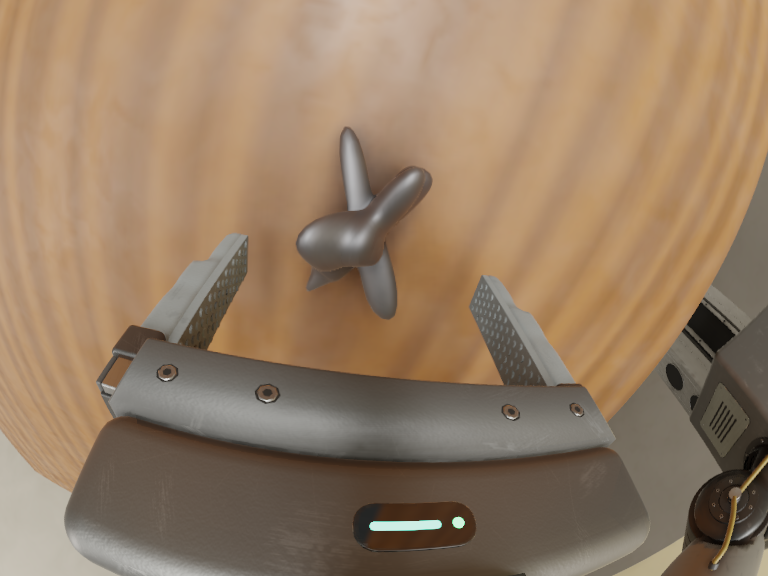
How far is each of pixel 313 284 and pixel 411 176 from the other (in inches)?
3.15

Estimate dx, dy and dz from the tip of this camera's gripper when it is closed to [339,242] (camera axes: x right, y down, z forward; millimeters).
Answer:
(-9, -11, -26)

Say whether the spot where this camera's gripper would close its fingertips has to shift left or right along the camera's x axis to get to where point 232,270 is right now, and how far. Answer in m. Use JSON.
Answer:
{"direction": "left", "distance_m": 0.051}

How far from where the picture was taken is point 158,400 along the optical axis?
0.155 ft

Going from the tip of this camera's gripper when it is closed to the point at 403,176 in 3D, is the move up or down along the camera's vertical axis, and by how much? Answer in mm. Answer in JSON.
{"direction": "up", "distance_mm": 35}

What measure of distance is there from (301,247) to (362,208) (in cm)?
4.4

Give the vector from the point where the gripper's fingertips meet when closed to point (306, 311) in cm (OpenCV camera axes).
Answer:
(-4.1, 2.2, 5.3)

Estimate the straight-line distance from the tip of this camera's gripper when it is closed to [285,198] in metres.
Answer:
0.062

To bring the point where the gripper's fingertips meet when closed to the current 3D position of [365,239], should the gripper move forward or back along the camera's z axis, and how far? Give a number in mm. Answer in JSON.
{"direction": "back", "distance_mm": 25}

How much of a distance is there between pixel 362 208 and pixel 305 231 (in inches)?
1.67

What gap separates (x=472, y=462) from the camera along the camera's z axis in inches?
2.12

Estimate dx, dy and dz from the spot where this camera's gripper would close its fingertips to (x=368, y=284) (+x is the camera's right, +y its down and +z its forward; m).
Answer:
(0.001, 0.005, 0.014)

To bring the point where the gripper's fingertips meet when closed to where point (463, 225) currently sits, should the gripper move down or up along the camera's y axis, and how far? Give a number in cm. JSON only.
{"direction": "up", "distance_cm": 2.8}

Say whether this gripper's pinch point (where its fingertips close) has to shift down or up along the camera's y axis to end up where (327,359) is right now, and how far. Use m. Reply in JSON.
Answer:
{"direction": "down", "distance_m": 0.057}

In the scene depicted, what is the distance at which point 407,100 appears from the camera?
14.5 cm

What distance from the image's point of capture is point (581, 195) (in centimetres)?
17.4

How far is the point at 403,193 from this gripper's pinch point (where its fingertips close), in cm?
4.5

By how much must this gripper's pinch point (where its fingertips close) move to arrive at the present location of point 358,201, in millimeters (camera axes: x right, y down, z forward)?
(-3, -33, -2)

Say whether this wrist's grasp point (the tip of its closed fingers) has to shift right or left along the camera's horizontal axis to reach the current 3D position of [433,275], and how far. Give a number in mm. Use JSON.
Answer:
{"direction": "right", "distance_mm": 38}

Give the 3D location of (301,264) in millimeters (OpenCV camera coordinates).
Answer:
(-48, -14, 188)
